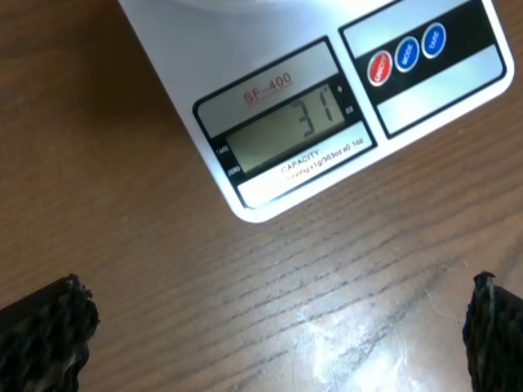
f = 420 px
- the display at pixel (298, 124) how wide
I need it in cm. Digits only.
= 1.9
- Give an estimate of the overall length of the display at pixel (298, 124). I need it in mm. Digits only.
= 52
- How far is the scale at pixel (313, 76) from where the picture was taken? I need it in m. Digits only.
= 0.189
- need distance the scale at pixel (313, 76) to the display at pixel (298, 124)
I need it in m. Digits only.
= 0.022
